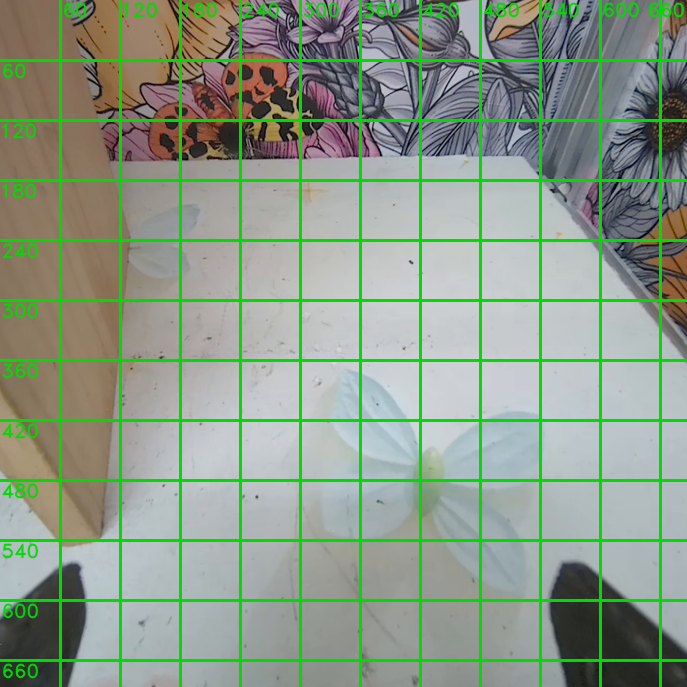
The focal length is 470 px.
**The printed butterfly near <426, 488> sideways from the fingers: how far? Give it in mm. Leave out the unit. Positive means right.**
49

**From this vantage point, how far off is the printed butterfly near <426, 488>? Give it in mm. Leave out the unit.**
212

